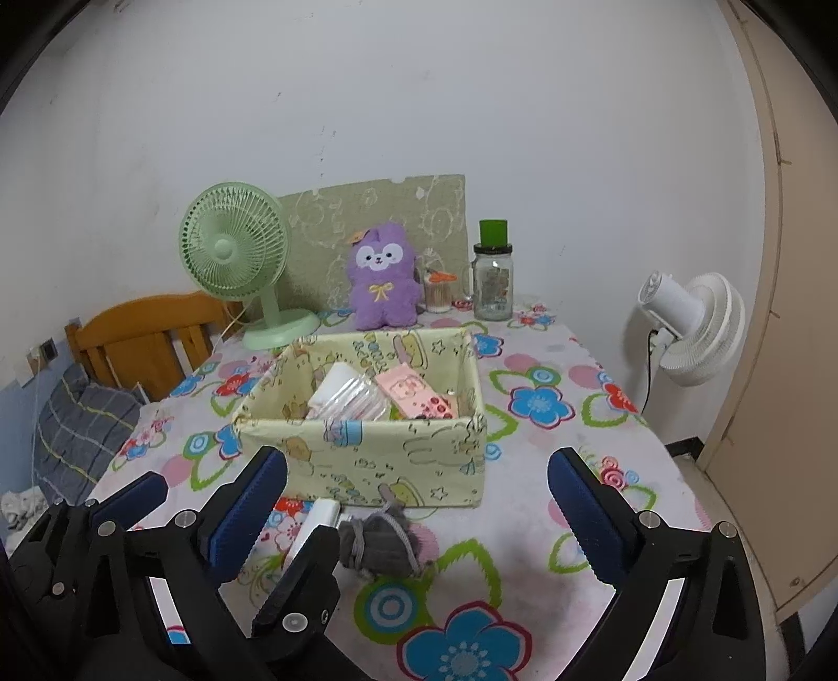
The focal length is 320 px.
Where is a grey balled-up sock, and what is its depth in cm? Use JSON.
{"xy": [380, 540], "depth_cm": 19.6}
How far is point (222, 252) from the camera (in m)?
0.437
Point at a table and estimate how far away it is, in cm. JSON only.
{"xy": [550, 556], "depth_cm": 19.5}
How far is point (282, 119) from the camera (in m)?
0.517
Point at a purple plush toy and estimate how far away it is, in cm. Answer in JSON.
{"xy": [385, 275], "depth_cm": 58.0}
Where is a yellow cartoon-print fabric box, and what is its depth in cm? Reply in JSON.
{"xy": [367, 456], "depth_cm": 22.0}
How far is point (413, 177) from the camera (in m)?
0.597
